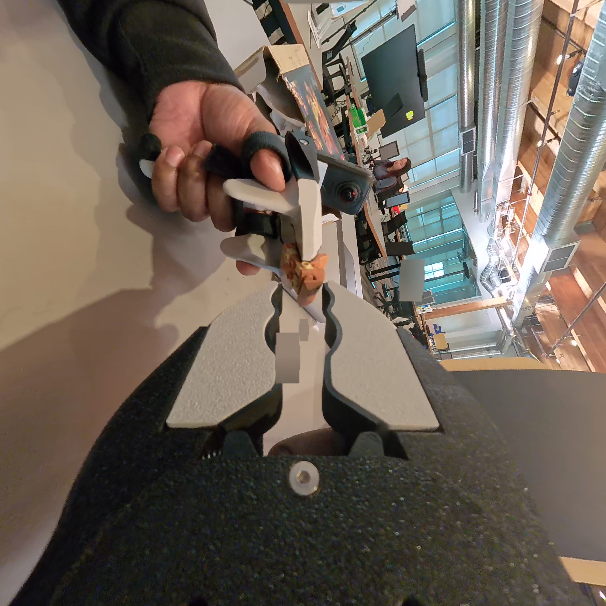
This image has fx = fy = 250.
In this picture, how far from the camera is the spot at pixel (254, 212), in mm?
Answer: 206 millimeters
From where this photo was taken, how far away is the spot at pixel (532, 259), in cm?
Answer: 402.3 centimeters
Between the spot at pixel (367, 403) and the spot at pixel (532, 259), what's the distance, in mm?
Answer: 5407 millimeters
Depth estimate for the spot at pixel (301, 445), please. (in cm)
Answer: 28.1 centimeters
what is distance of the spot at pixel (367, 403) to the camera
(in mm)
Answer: 68 millimeters
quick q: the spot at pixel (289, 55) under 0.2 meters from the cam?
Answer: No
